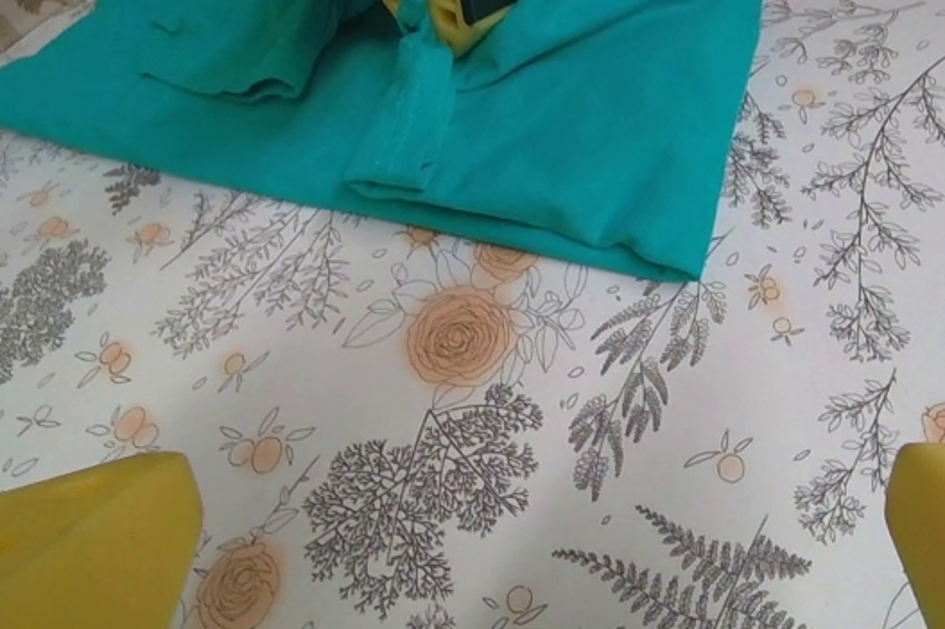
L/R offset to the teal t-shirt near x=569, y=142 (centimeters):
right: 1.3
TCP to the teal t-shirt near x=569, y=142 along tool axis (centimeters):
18.9
